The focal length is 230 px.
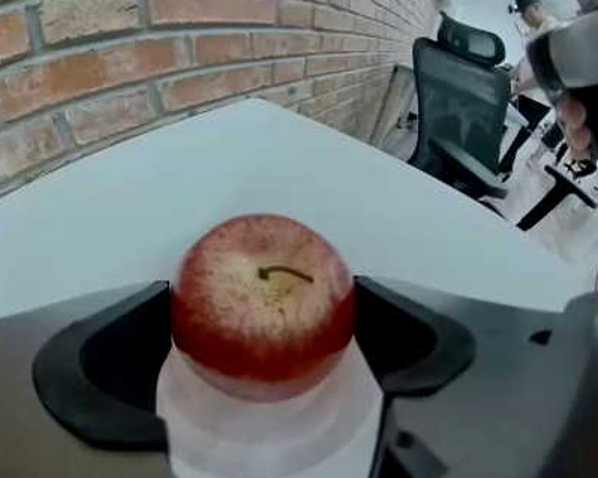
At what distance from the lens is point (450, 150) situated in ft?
1.455

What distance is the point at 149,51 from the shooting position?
16.5 cm

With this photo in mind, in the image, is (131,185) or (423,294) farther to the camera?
(131,185)

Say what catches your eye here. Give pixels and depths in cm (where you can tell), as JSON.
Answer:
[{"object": "small pale plate", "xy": [272, 436]}, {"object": "red apple", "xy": [264, 303], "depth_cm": 8.6}, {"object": "brick wall", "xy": [12, 24]}]

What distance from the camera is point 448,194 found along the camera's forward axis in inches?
10.21

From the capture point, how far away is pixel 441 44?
57.8cm

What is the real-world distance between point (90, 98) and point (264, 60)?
0.966 ft

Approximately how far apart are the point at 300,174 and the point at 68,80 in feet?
0.895

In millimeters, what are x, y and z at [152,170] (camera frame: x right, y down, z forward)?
(-155, -67, 200)

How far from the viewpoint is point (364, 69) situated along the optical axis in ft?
2.308

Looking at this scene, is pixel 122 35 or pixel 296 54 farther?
pixel 296 54

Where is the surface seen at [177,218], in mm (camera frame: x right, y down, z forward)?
(-104, -15, 177)

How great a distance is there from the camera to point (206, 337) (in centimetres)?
8.4

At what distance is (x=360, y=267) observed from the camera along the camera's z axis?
0.185 metres

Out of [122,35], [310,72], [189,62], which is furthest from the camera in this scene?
[310,72]

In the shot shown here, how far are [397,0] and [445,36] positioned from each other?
0.998 ft

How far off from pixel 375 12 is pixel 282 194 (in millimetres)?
820

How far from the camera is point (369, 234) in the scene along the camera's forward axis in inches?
8.08
